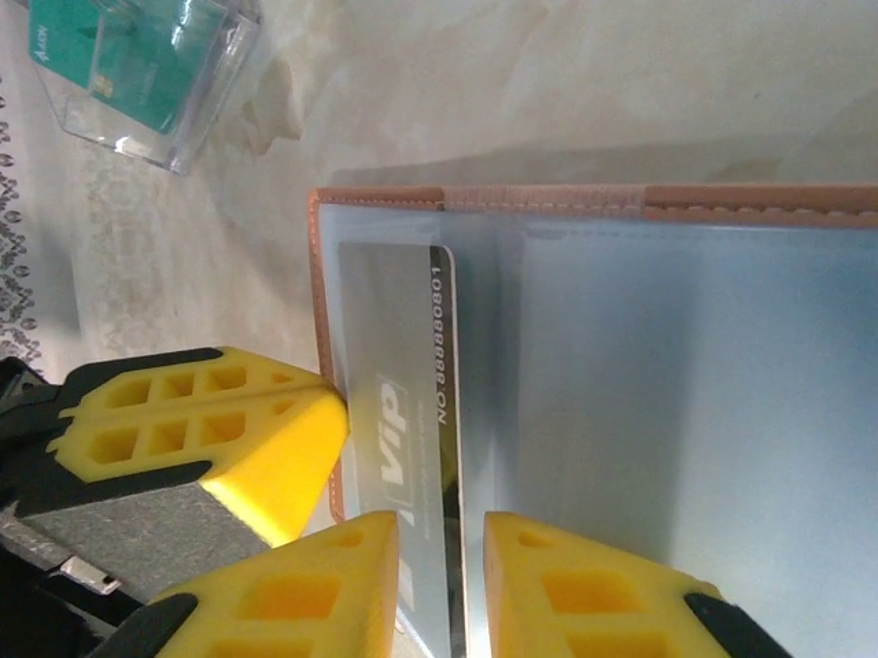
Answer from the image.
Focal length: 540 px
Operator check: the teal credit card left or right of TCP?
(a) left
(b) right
a
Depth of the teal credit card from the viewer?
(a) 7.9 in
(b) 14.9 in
a
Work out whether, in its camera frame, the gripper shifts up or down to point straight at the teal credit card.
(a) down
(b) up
b
